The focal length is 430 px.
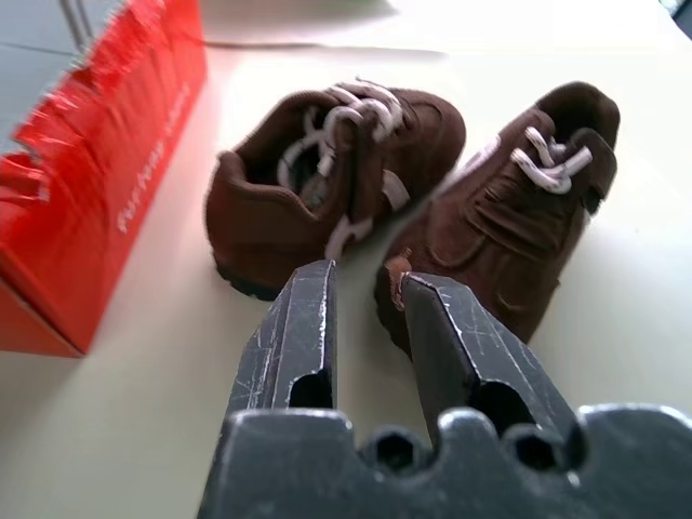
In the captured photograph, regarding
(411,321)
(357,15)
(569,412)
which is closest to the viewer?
(569,412)

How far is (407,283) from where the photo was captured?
9.7 cm

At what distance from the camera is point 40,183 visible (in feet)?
0.454

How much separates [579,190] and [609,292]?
0.241ft

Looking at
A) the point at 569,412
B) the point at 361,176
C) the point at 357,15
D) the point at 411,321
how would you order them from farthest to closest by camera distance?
the point at 357,15, the point at 361,176, the point at 411,321, the point at 569,412

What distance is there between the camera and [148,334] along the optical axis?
0.183m

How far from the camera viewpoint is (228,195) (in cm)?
16.5

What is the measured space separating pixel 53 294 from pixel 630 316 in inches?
10.40

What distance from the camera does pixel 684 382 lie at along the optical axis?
0.670 feet

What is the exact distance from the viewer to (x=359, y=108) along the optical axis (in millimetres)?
171

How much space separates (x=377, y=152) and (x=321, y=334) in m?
0.124

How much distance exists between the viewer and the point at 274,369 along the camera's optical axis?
62 millimetres

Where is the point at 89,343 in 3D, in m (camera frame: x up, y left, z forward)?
(-0.036, 0.105, 0.177)

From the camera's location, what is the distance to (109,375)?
171 mm

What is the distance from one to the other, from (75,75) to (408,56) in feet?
0.788

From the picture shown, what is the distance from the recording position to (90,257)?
0.172 m

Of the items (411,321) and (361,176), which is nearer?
(411,321)

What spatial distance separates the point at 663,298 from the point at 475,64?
0.214 metres

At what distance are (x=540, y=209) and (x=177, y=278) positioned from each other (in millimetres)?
167

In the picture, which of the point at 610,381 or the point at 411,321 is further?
the point at 610,381

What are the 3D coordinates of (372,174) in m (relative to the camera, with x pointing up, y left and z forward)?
(0.034, -0.014, 0.178)

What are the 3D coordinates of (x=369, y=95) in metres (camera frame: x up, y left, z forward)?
(0.072, -0.013, 0.190)

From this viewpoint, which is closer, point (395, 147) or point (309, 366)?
point (309, 366)
